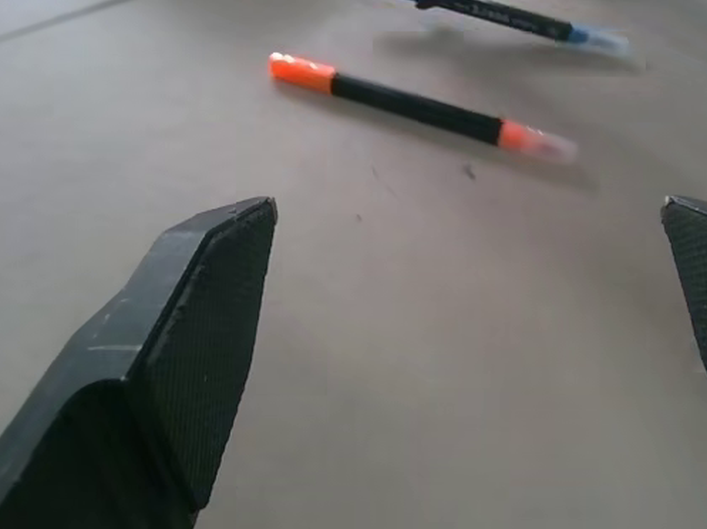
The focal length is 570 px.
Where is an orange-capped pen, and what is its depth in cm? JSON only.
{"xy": [322, 77], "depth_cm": 24.9}
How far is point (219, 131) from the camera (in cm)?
22.7
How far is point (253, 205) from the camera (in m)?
0.093
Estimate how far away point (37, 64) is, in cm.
24.3
